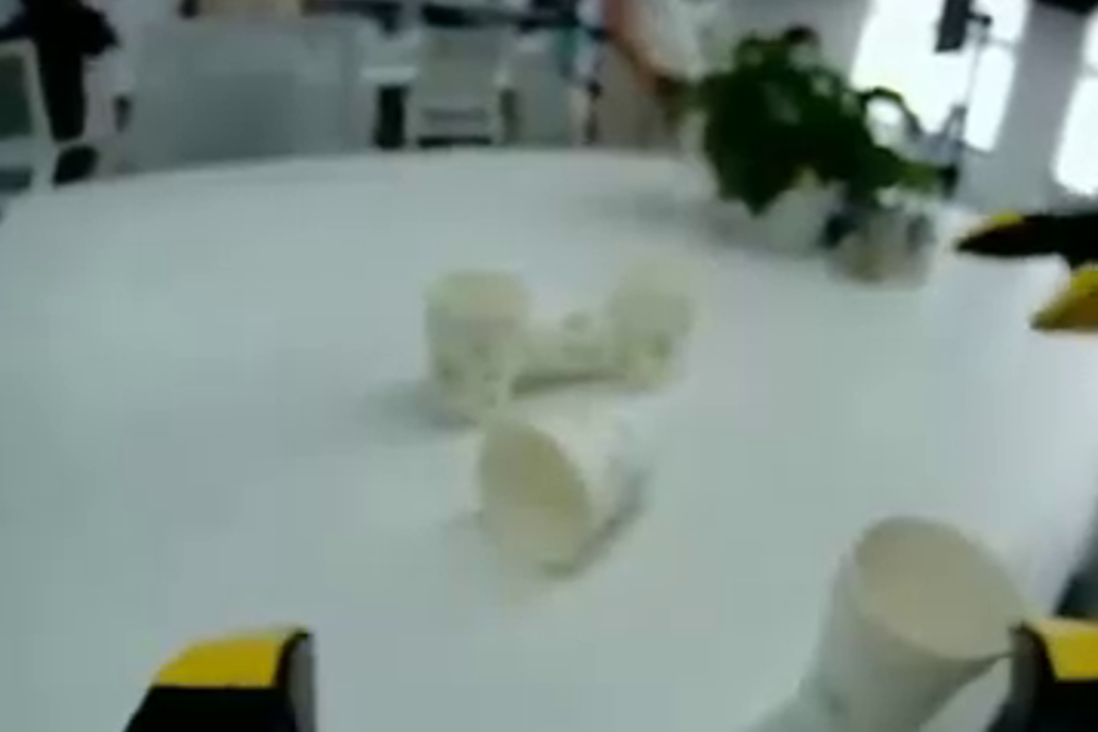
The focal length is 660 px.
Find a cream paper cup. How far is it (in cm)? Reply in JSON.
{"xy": [478, 309], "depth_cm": 41.3}
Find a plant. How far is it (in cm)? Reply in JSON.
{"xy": [785, 124], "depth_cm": 81.0}
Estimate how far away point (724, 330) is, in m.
0.64
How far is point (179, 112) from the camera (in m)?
0.85
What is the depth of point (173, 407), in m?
0.36
